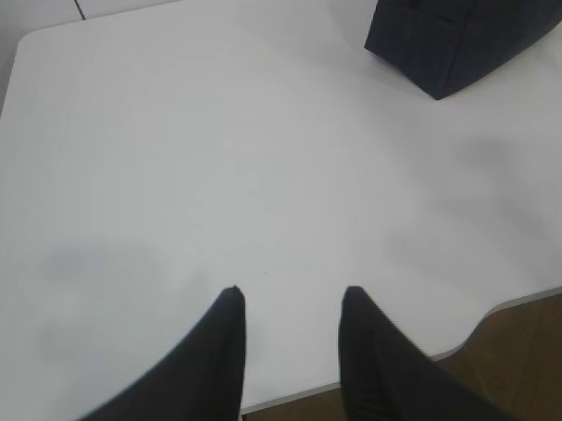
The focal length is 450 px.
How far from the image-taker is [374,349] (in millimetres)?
86

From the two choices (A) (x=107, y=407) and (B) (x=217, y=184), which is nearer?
(A) (x=107, y=407)

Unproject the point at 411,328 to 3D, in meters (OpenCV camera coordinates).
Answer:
(0.091, 0.082, 0.320)

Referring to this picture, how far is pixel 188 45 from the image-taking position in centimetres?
57.1

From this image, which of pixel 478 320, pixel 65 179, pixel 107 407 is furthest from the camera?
pixel 65 179

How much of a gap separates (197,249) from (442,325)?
7.74 inches

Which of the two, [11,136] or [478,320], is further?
[11,136]

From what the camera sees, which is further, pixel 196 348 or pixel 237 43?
pixel 237 43

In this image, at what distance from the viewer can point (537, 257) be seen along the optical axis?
34.2cm

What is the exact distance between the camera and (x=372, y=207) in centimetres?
38.6

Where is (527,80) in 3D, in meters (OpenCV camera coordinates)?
(0.250, -0.132, 0.462)

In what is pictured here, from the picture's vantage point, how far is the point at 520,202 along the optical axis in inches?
14.73

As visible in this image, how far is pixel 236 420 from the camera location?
4.20 inches

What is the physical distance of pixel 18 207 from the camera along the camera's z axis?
0.430m

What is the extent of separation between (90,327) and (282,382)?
152mm

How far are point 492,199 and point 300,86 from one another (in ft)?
0.761

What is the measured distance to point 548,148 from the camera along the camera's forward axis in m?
0.405

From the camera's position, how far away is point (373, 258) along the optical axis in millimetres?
356

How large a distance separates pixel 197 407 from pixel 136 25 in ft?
2.103

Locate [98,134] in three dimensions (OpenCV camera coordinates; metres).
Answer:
(-0.193, -0.080, 0.484)

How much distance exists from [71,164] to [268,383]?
11.81 inches

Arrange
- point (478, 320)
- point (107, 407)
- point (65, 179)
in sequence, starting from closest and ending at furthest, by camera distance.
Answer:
point (107, 407), point (478, 320), point (65, 179)

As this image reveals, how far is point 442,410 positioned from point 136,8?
0.695 metres
